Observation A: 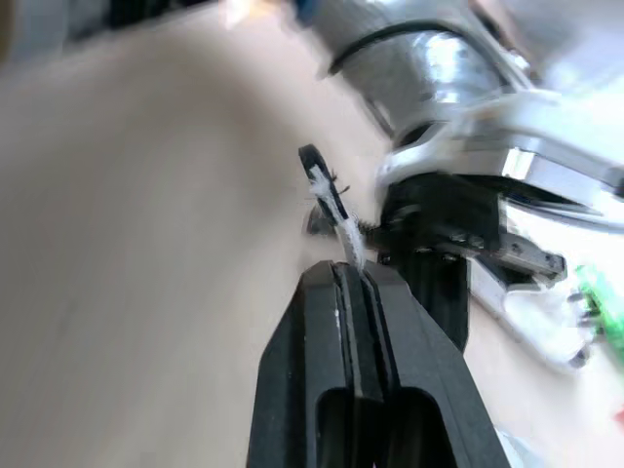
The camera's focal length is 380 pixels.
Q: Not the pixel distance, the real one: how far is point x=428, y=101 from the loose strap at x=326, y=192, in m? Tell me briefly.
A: Measured in 3D, the distance from point x=428, y=101 to the loose strap at x=326, y=192 is 0.14m.
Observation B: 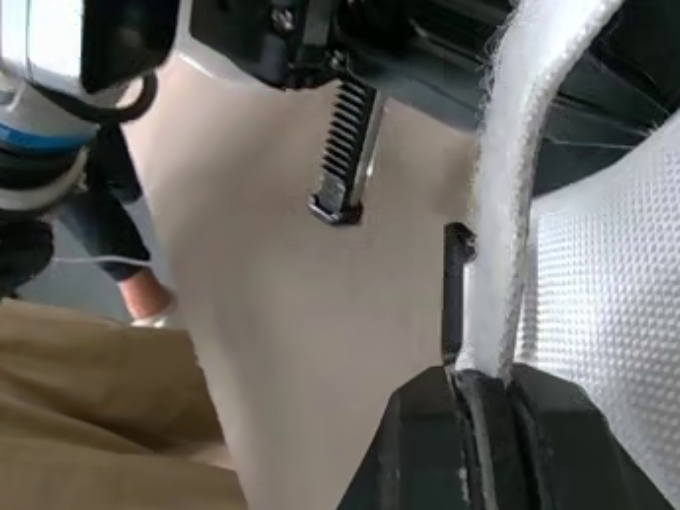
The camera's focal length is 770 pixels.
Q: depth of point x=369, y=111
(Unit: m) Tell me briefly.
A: Point x=369, y=111 appears at a camera distance of 0.19m.
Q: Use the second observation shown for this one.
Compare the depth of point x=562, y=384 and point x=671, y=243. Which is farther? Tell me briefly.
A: Of the pair point x=562, y=384 and point x=671, y=243, the one farther out is point x=671, y=243.
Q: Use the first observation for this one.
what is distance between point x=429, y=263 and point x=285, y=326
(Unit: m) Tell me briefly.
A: The 3D distance between point x=429, y=263 and point x=285, y=326 comes to 0.12m.
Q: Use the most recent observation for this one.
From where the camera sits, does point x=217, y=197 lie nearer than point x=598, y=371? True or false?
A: false
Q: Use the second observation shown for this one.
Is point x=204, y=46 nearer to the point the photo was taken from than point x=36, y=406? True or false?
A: true
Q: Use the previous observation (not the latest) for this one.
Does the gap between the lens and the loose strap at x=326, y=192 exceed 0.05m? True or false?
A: true
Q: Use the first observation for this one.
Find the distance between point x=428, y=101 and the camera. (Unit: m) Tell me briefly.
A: The z-distance from the camera to point x=428, y=101 is 0.20m.
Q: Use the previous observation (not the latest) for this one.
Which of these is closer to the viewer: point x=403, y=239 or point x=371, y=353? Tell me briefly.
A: Of point x=403, y=239 and point x=371, y=353, the lower depth value goes to point x=371, y=353.
